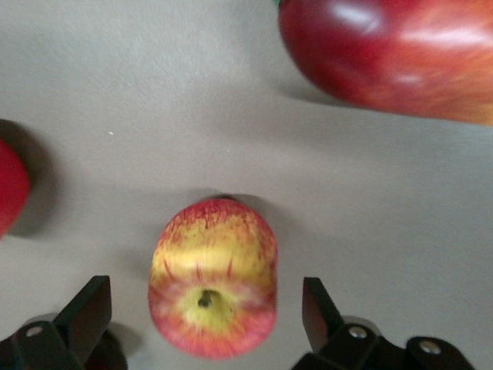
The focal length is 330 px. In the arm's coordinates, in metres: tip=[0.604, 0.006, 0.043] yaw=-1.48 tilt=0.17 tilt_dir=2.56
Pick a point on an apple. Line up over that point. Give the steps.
Apple: pixel (212, 291)
Going straight down, the gripper lands at: (206, 295)
Gap right in the picture ≈ 0.005 m
Gap up in the picture ≈ 0.012 m
Picture right, in the arm's axes = (cos(yaw), sin(yaw)) = (cos(-1.48), sin(-1.48)) = (0.091, -0.996)
Picture up, in the arm's axes = (-sin(yaw), cos(yaw)) = (0.996, 0.091)
Move = gap right × picture right + gap up × picture up = 0.005 × (0.091, -0.996) + 0.012 × (0.996, 0.091) = (0.012, -0.004) m
Target = tip + move = (0.604, 0.006) + (0.012, -0.004) = (0.616, 0.002) m
Length of the move = √(0.012² + (-0.004)²) = 0.013 m
Already lined up (within 0.02 m)? 0.013 < 0.02, so yes
